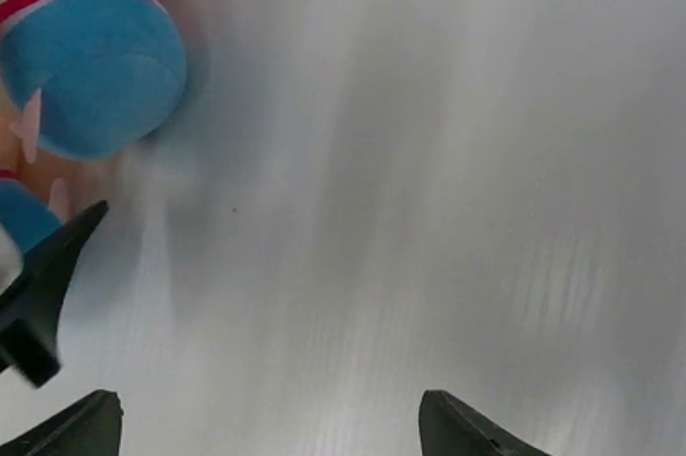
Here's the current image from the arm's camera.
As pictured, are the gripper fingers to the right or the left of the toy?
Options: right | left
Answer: right
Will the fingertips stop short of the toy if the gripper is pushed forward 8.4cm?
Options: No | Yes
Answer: Yes
